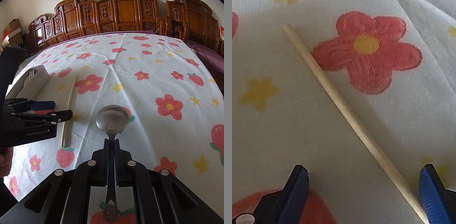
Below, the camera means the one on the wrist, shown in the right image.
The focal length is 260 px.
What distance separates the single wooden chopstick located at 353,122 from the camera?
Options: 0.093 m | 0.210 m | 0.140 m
0.140 m
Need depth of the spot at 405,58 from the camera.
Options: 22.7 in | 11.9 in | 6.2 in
6.2 in
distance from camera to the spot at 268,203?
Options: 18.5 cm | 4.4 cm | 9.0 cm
9.0 cm
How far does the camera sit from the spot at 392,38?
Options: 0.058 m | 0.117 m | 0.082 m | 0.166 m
0.166 m
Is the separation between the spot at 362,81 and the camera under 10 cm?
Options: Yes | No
No
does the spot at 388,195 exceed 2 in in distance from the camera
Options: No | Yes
Yes
